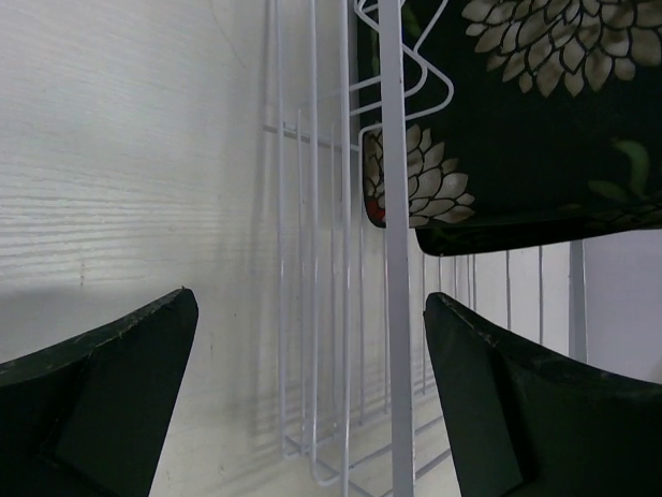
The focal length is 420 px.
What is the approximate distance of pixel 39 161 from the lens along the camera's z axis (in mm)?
166

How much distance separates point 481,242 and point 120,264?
0.756ft

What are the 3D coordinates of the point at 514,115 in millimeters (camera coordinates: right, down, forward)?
(104, -75, 240)

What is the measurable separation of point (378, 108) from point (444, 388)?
217mm

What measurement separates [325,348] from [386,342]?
0.246ft

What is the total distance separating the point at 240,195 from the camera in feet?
0.783

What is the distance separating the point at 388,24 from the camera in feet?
0.552

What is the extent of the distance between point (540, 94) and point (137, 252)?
0.748 feet

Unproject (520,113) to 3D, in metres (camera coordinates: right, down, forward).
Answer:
(0.107, -0.076, 0.239)

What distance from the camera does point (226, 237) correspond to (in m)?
0.233

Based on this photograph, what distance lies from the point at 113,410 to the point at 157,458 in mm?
31

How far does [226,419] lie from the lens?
0.233 meters

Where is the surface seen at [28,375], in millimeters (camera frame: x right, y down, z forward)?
(-54, 22, 73)

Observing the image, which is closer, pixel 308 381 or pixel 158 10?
pixel 158 10

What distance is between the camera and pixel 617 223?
9.84 inches

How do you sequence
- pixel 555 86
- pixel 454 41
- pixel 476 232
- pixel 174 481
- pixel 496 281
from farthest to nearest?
pixel 496 281, pixel 476 232, pixel 454 41, pixel 555 86, pixel 174 481

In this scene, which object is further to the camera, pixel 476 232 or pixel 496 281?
pixel 496 281

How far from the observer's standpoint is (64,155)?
0.566 feet

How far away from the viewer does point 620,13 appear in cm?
22.0

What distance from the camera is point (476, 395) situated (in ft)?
0.322

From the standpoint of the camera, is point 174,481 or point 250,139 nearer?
point 174,481

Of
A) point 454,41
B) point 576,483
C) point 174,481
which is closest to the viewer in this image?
point 576,483

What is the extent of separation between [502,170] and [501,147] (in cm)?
1.3
